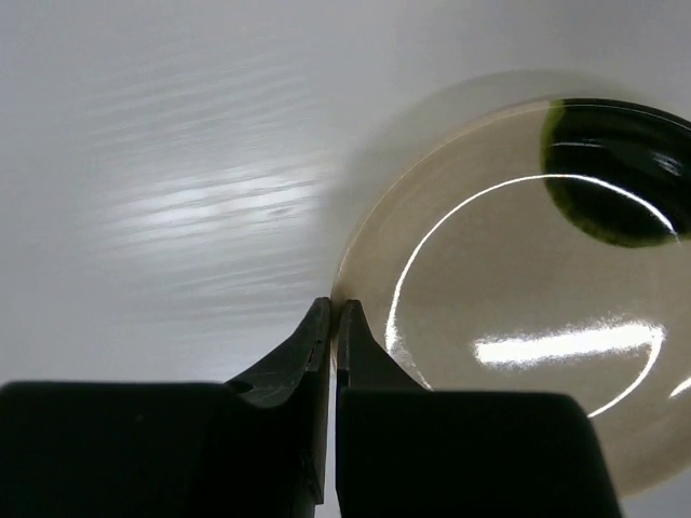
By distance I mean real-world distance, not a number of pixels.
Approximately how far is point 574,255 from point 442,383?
0.07 meters

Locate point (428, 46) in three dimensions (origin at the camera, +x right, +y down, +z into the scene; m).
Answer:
(0.023, -0.067, 0.135)

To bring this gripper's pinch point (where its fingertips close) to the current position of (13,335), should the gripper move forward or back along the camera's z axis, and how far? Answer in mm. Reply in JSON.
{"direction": "forward", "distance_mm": 30}

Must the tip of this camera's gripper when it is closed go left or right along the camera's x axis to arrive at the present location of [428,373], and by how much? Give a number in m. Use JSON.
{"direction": "right", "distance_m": 0.034}

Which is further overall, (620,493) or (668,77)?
(620,493)

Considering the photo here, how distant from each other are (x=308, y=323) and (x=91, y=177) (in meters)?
0.11

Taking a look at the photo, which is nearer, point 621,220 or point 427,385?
point 621,220

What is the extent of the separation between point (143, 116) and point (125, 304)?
7.5 cm

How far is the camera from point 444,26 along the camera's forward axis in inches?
5.25

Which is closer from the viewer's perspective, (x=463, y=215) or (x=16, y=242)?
(x=463, y=215)

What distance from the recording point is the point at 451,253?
148 millimetres

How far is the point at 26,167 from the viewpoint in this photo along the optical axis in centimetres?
15.8

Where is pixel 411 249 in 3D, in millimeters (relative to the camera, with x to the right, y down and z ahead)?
(20, -2, 150)

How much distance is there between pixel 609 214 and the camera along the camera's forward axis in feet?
0.45

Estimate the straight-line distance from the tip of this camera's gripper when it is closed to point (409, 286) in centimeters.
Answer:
2.7

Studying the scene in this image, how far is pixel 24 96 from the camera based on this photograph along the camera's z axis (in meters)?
0.15

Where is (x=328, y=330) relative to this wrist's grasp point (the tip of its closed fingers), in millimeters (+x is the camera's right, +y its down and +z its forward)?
(-1, 1, -36)

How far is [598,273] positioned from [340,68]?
0.365 ft

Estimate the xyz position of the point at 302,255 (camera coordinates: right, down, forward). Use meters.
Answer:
(-0.019, 0.000, 0.158)

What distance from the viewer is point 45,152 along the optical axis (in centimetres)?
15.5

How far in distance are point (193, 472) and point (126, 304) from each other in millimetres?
162

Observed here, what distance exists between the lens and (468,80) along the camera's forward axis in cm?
13.7

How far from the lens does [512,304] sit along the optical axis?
150mm

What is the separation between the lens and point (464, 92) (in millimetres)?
138

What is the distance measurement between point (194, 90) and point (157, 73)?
0.046 ft
